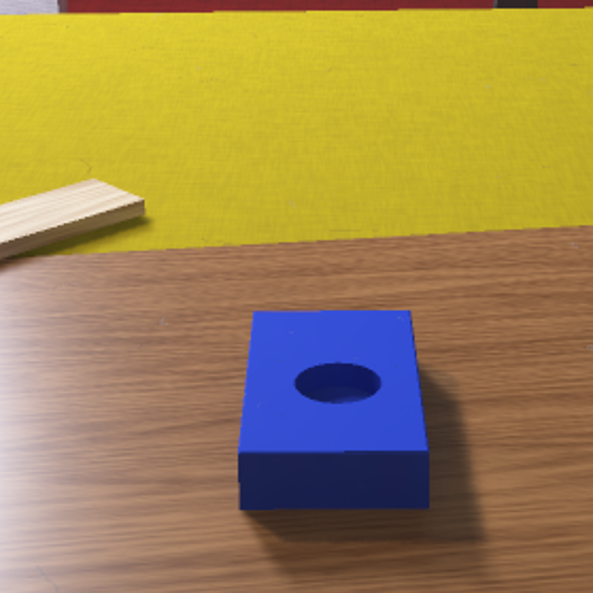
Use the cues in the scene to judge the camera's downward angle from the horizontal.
24 degrees

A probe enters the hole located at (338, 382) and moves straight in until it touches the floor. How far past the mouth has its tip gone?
0.006 m

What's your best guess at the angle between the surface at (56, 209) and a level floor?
0 degrees

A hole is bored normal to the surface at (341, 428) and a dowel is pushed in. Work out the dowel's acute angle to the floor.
90 degrees

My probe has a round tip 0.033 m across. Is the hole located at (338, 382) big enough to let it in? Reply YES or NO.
NO

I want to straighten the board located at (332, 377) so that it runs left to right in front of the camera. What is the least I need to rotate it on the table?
89 degrees

